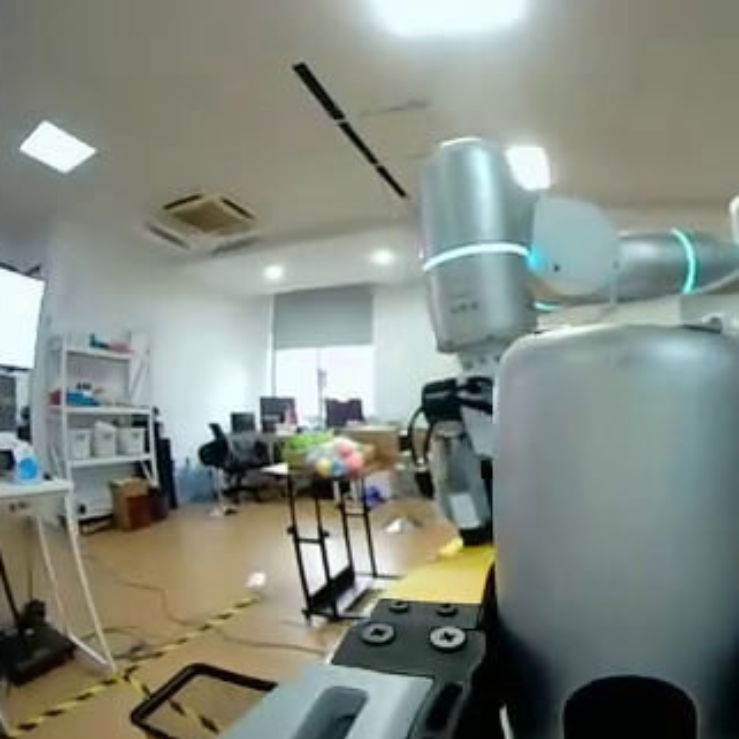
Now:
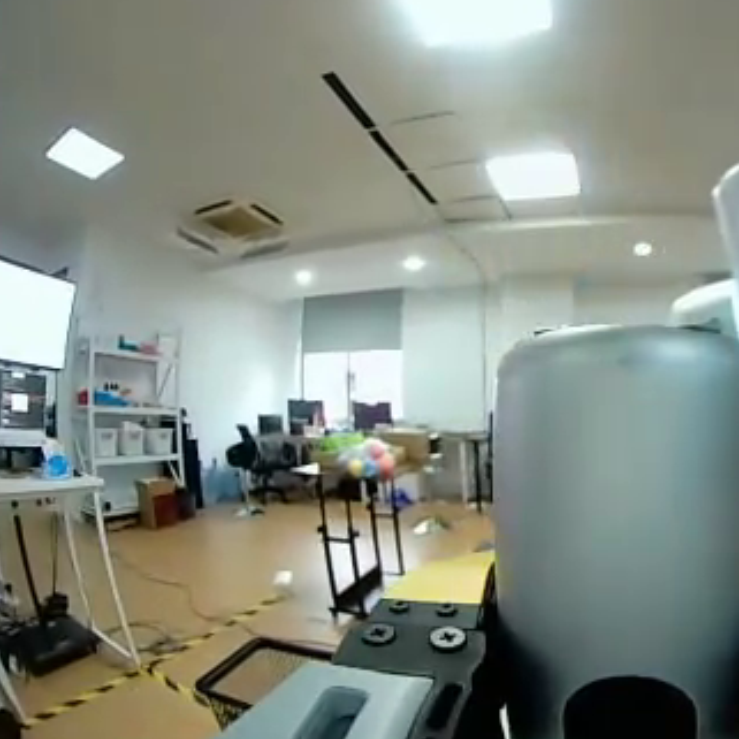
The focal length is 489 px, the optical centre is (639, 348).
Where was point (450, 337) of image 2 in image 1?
[420, 332]
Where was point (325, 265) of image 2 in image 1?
[295, 260]
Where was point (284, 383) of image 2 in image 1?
[255, 380]
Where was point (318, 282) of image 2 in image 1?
[289, 277]
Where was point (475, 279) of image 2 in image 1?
hidden
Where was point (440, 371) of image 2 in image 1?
[411, 367]
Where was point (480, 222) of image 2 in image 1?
hidden
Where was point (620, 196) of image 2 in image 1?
[590, 191]
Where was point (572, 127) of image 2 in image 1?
[542, 121]
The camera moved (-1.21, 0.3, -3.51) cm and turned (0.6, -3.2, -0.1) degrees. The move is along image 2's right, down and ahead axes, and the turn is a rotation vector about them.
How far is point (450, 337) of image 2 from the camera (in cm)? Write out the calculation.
Same point in image 1: (420, 332)
Lens distortion: too large to triangulate
Estimated depth ≈ 489.8 cm
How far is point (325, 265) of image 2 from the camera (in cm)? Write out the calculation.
Same point in image 1: (295, 260)
Lens distortion: too large to triangulate
Estimated depth ≈ 421.4 cm
